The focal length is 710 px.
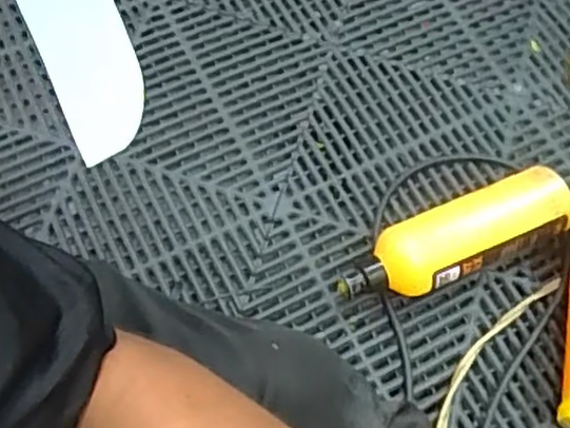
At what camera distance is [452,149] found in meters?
0.718

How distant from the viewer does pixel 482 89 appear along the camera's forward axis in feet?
2.466

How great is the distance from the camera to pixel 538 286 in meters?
0.663

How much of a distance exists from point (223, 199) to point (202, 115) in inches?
3.81

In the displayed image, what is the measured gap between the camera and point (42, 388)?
10.40 inches

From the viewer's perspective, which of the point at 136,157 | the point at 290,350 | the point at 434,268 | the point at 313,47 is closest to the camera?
the point at 290,350

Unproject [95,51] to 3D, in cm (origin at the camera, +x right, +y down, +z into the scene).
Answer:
(-21.5, -18.5, 79.6)

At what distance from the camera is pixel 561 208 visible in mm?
634

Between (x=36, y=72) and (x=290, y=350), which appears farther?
(x=36, y=72)

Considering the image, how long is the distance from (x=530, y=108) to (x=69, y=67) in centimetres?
51.2

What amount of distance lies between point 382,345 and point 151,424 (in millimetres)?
388

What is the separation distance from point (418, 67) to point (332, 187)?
173 millimetres

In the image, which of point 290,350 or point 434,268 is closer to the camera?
point 290,350

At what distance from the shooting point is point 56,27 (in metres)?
0.801

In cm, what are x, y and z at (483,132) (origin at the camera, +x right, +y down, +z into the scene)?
(20.0, -8.3, 72.8)

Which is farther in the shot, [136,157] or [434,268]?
[136,157]

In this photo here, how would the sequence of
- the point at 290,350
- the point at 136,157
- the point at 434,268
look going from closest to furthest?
the point at 290,350, the point at 434,268, the point at 136,157

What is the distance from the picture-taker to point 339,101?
2.403ft

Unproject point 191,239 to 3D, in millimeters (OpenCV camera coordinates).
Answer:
(-87, 24, 657)

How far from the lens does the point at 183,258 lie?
0.648m

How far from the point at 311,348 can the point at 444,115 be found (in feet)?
1.330

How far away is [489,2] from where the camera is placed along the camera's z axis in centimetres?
80.0

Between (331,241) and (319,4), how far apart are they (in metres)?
0.286
